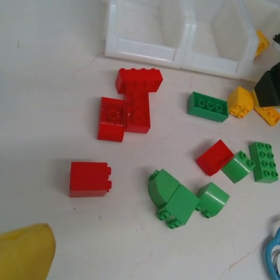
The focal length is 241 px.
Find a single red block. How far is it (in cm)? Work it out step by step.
Pixel: (89, 178)
Edges: (69, 179), (108, 179)
Size in pixels = 108 - 69 = 39 px
Real size ≈ 4.0 cm
Distance = focal length * real size / size in pixels = 241 * 4.0 / 39 = 24.7 cm
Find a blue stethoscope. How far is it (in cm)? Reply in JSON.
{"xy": [269, 257], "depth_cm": 32.1}
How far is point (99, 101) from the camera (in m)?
0.334
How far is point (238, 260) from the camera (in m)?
0.314
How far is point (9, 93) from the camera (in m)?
0.291
